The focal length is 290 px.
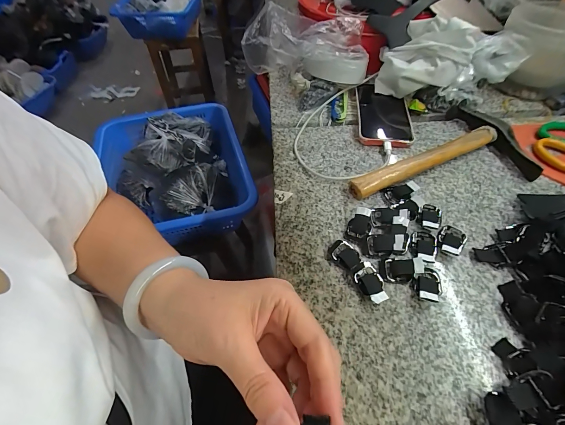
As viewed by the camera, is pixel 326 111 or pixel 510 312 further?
pixel 326 111

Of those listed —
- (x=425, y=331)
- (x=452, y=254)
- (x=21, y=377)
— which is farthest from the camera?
(x=452, y=254)

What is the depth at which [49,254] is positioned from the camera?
0.206 m

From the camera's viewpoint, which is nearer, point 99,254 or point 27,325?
point 27,325

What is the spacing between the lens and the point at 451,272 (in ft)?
0.933

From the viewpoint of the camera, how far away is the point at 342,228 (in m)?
0.320

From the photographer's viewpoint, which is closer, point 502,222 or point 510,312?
point 510,312

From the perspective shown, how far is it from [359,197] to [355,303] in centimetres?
12.5

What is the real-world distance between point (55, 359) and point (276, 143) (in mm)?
331

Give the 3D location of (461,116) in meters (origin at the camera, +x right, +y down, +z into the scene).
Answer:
(0.260, -0.140, 0.426)

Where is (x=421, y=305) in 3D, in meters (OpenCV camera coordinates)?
(0.126, 0.084, 0.265)

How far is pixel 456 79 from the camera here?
0.407 m

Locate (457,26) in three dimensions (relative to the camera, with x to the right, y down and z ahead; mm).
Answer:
(237, -251, 396)

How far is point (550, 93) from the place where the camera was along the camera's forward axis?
1.466 feet

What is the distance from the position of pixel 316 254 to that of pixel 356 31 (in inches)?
14.03

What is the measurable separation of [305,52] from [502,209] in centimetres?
32.2

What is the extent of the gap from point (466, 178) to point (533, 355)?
0.678 feet

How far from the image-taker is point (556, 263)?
0.859 ft

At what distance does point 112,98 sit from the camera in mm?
2065

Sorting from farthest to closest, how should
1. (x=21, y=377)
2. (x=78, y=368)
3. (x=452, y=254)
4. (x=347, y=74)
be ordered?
(x=347, y=74)
(x=452, y=254)
(x=78, y=368)
(x=21, y=377)

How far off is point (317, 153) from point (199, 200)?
1.112 ft

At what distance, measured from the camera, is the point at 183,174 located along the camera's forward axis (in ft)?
2.128

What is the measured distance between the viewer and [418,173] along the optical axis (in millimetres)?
361
